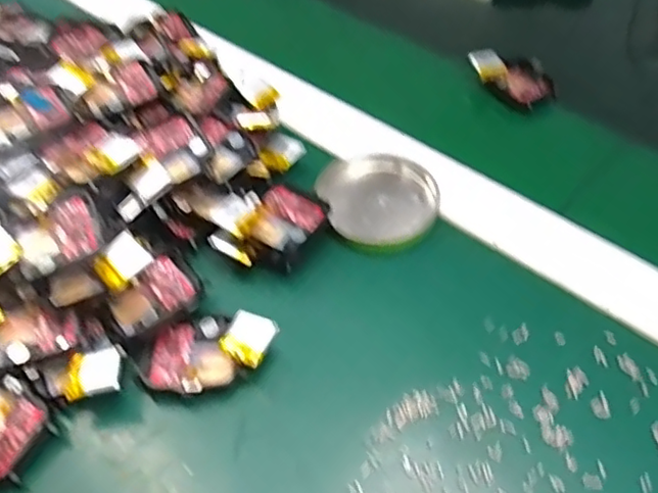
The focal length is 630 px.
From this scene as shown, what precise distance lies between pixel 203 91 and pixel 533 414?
252 mm

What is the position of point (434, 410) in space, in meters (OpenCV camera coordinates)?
(0.046, 0.072, 0.273)

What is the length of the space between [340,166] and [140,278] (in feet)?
0.419

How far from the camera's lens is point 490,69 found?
41.8cm

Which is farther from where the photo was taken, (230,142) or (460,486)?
(230,142)

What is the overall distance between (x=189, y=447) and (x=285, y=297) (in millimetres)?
85

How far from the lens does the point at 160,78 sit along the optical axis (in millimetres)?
376

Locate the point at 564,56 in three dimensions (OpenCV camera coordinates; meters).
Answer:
(0.339, -0.274, 0.891)

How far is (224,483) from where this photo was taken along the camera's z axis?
0.260 meters

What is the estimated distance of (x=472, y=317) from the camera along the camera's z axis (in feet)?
0.994

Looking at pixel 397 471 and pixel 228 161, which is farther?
pixel 228 161

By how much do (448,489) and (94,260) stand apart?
0.178 m

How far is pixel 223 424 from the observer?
27.7 centimetres

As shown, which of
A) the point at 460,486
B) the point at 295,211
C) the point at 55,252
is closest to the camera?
the point at 460,486

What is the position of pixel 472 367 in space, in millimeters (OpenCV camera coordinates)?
(66, 56, 286)

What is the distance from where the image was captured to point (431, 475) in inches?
10.06

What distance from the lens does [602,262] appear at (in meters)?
0.322

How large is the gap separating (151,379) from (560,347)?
18.5 centimetres

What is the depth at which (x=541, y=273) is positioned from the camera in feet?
1.056

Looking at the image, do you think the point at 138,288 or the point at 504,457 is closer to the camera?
the point at 504,457

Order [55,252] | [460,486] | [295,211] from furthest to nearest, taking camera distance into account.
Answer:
[295,211], [55,252], [460,486]

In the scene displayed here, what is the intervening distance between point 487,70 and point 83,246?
27.8cm

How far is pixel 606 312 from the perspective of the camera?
1.000 feet
